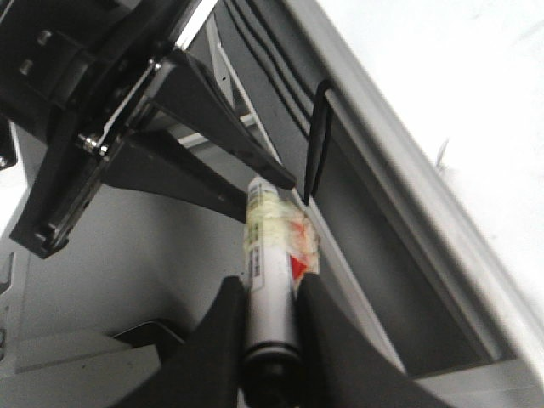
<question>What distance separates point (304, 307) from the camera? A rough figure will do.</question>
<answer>10 centimetres</answer>
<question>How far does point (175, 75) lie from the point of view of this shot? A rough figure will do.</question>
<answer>16 centimetres</answer>
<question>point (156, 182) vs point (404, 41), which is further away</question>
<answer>Point (404, 41)</answer>
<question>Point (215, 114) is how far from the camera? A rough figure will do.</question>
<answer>16 centimetres</answer>
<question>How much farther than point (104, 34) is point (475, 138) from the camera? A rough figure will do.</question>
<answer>9 centimetres</answer>
